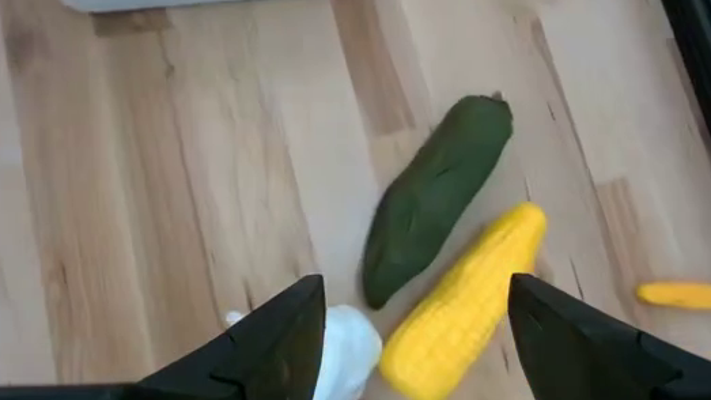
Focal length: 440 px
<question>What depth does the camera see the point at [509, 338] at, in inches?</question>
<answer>approx. 9.4 in</answer>
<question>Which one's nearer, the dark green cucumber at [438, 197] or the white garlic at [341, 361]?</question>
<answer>the white garlic</answer>
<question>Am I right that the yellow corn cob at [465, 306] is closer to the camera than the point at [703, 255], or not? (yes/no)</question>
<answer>yes</answer>
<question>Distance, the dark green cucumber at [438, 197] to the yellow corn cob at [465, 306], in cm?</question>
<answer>approx. 5.5 cm</answer>
